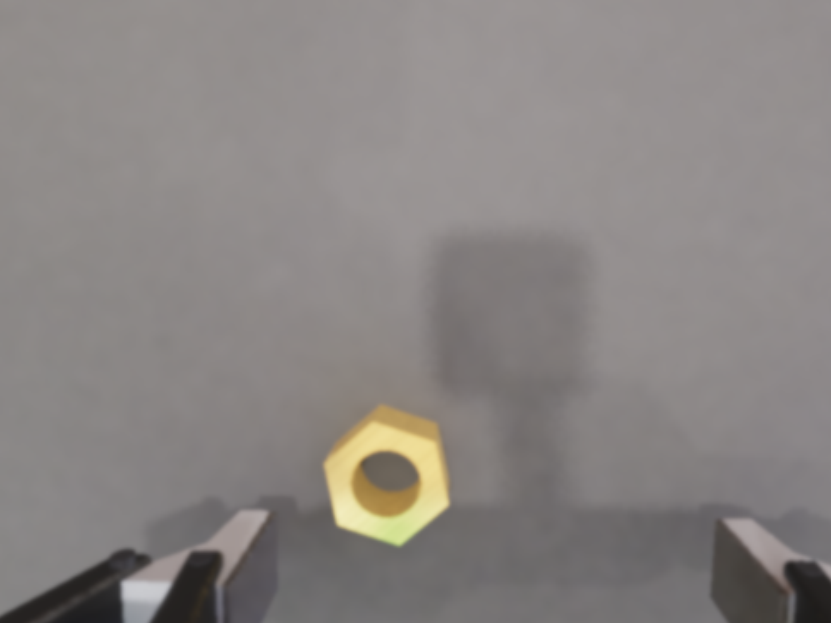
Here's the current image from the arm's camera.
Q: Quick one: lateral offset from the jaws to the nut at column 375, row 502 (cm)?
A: 2.8cm to the left.
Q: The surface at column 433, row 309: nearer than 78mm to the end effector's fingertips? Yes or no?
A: Yes.
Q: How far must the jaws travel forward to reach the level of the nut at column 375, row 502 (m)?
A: Roughly 0.005m.
